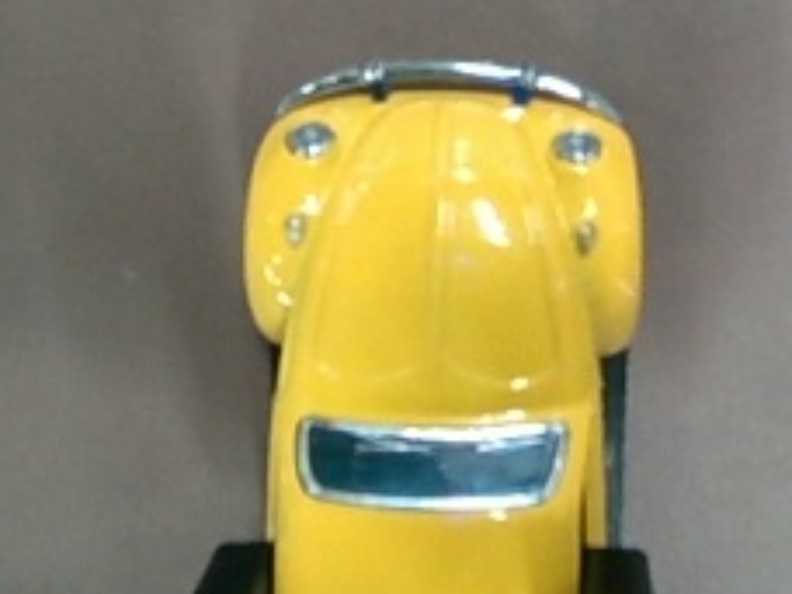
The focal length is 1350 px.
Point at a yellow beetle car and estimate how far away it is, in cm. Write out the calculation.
Pixel: (432, 415)
Edges: (265, 484), (616, 484)
Span in the image = 616 - 265 = 351 px
Real span: about 3.9 cm
Depth = focal length * real span / span in the image = 1350 * 3.9 / 351 = 15.0 cm
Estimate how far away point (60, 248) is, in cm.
17.2
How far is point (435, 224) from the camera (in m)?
0.142
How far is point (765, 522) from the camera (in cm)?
17.8
